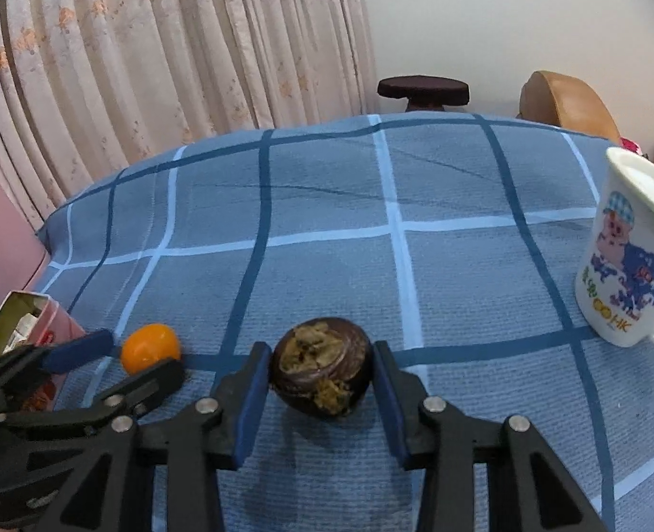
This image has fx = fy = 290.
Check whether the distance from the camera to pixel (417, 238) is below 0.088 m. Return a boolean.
False

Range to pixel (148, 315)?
About 0.187 m

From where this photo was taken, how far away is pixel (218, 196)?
About 0.254 m

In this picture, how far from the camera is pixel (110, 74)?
About 0.661 m

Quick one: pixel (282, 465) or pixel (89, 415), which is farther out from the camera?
Pixel (282, 465)

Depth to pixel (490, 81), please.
About 1.608 m

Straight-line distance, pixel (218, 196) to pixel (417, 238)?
About 0.179 m

